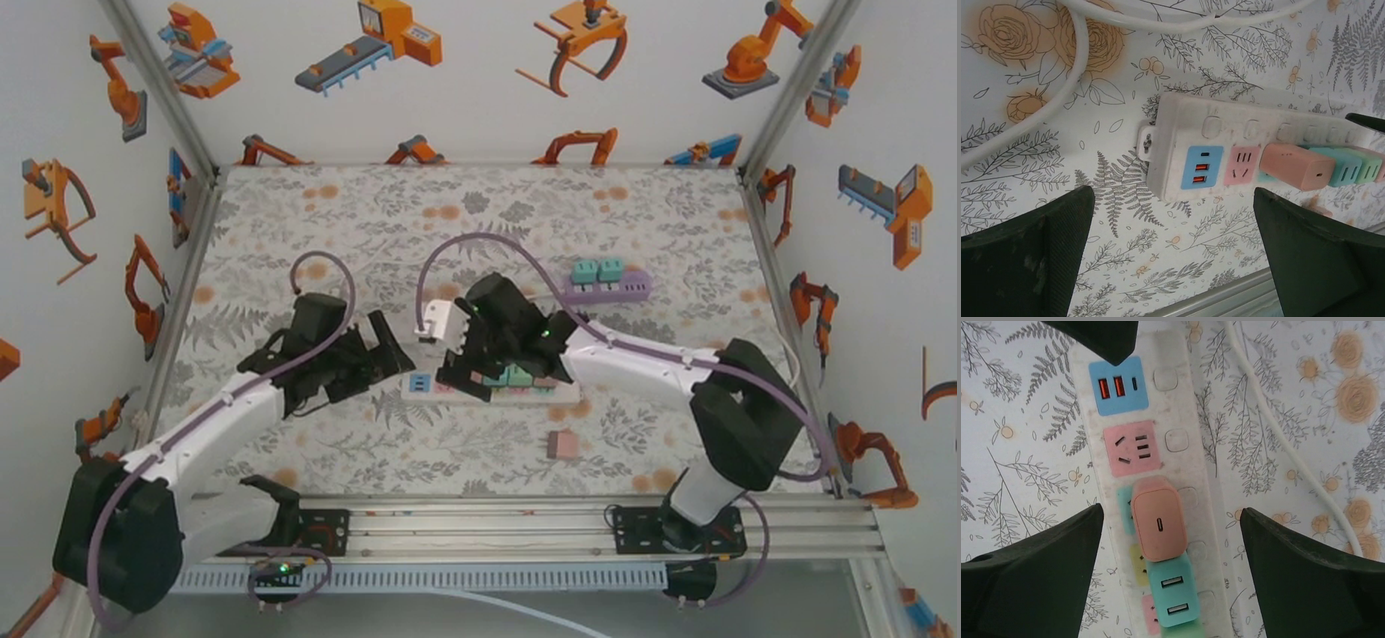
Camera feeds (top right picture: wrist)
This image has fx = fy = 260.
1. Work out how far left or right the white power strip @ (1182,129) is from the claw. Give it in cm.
right by 0.6 cm
